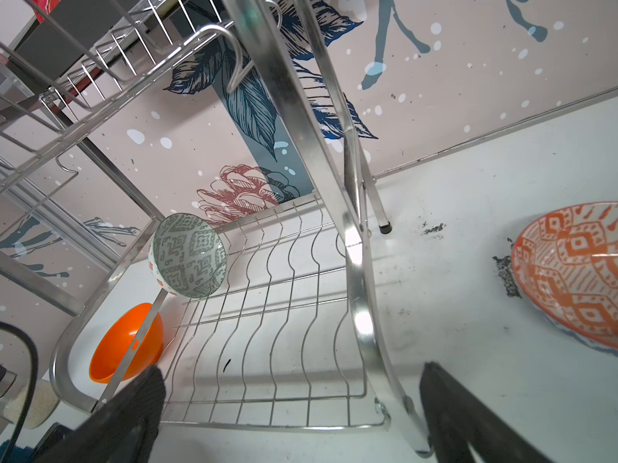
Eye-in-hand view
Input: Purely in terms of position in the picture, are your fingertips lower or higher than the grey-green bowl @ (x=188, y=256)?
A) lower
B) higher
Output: A) lower
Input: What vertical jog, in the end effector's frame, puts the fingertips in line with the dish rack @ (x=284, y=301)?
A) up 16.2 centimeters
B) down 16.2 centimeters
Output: B) down 16.2 centimeters
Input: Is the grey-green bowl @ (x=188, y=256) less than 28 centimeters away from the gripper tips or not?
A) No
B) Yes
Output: A) No
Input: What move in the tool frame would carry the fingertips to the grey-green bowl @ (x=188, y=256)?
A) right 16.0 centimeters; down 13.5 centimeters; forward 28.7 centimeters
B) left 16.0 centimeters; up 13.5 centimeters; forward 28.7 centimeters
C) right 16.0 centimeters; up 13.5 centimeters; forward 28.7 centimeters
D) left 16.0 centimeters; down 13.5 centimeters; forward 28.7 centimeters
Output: D) left 16.0 centimeters; down 13.5 centimeters; forward 28.7 centimeters
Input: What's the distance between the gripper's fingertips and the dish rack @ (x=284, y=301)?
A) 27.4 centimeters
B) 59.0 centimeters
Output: A) 27.4 centimeters
